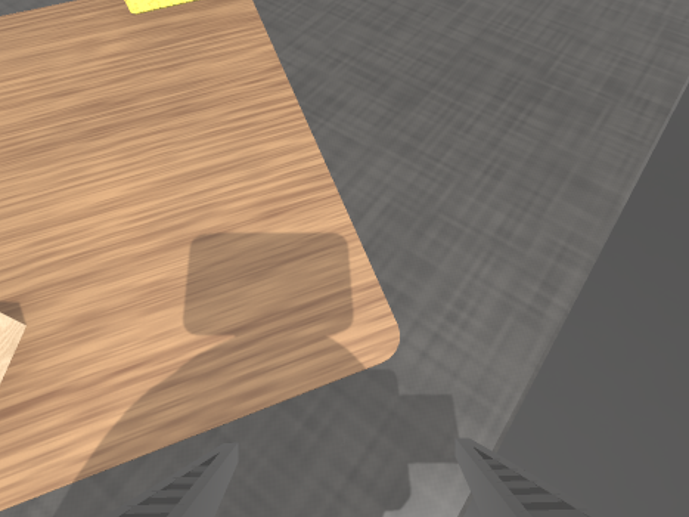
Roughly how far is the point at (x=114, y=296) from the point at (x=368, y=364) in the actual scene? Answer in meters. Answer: Best guess: 0.114 meters.
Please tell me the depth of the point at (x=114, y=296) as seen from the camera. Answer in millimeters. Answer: That's 191 millimeters.
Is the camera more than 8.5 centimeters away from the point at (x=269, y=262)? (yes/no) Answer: Yes.
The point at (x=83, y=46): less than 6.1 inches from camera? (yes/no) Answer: No.
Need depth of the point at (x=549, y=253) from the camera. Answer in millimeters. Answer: 192 millimeters, roughly.
